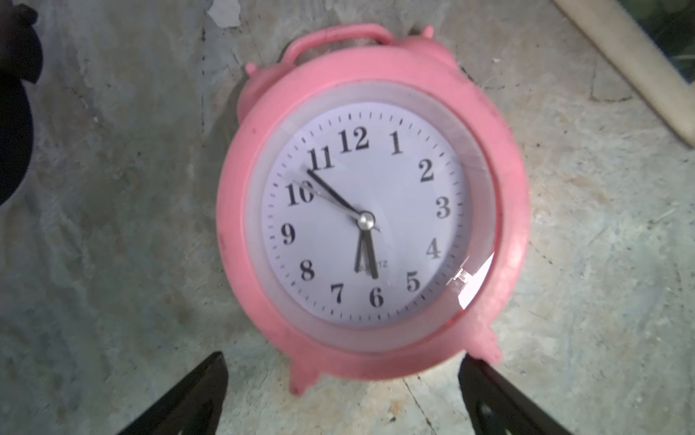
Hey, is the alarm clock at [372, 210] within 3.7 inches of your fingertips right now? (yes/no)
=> yes
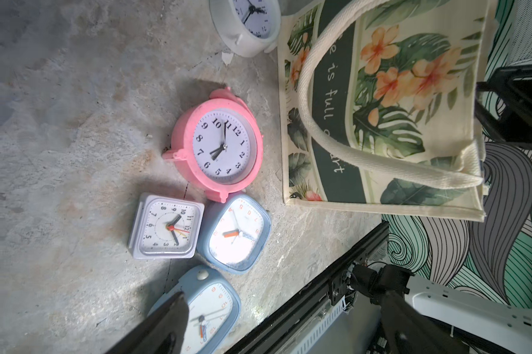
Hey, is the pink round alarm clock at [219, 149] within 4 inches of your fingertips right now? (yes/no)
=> no
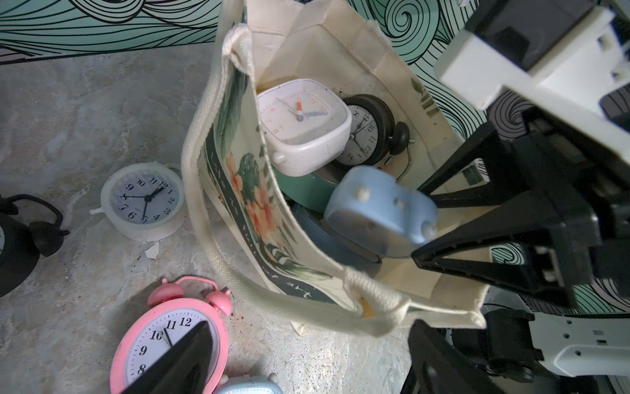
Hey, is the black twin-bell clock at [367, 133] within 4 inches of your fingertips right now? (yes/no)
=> no
